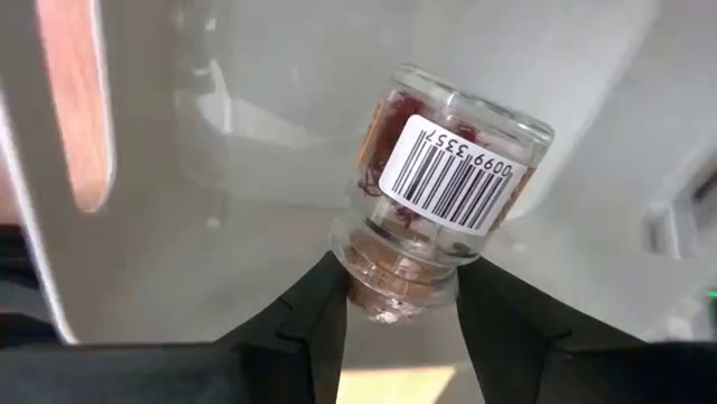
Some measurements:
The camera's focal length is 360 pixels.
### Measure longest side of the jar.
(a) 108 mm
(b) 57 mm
b

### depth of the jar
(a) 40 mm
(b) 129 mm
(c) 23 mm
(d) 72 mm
d

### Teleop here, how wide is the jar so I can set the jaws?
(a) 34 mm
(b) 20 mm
a

